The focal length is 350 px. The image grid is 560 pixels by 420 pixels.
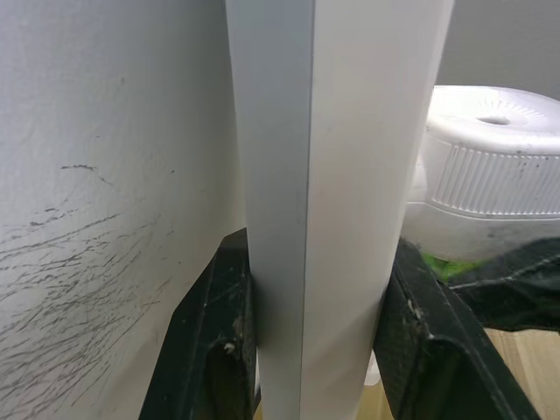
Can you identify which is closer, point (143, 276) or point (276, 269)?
point (276, 269)

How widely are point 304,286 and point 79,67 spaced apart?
59mm

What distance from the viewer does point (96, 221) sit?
7.9 centimetres

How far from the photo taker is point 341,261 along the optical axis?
6.2cm

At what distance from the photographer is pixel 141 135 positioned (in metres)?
0.083

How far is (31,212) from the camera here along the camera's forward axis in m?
0.064

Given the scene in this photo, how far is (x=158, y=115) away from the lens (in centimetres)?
8.6

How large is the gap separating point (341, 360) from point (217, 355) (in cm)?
3.2

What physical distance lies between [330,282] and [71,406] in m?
0.078

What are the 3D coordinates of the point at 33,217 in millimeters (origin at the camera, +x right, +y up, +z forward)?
(-47, -1, 65)

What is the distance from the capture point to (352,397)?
0.292ft

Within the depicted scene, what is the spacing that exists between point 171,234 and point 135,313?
0.026 metres

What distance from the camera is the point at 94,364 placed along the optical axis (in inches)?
3.66

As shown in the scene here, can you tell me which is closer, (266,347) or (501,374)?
(501,374)

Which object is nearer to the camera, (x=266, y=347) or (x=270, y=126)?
(x=270, y=126)

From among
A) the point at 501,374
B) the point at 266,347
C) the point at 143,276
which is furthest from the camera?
the point at 143,276

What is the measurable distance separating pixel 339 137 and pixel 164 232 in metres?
0.069

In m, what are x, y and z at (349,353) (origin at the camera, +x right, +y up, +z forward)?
(0.016, -0.032, 0.077)

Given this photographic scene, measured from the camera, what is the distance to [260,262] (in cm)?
6.6

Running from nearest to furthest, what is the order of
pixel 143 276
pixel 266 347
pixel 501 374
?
pixel 501 374 → pixel 266 347 → pixel 143 276

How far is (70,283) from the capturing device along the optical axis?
0.078m

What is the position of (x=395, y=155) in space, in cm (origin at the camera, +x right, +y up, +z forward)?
(1.9, 0.9, 5.6)

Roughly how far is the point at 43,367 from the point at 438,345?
84 mm
